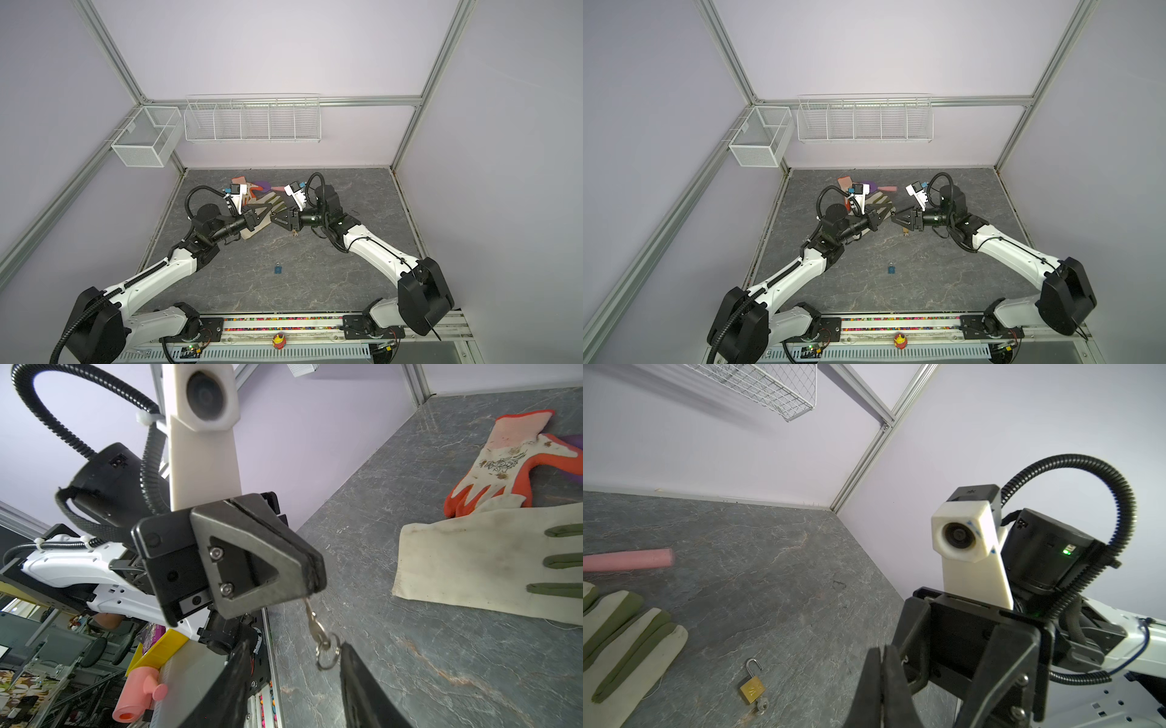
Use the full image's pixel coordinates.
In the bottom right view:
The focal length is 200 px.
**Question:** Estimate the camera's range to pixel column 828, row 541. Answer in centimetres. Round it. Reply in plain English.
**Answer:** The distance from the camera to pixel column 828, row 541 is 67 centimetres.

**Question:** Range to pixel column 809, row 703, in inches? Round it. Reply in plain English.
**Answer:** Looking through the camera, pixel column 809, row 703 is about 13 inches away.

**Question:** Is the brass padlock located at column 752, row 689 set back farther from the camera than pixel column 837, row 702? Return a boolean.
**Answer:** False

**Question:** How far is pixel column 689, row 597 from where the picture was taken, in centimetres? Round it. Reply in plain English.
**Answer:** In camera coordinates, pixel column 689, row 597 has a depth of 31 centimetres.

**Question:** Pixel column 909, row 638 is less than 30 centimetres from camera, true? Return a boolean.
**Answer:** True

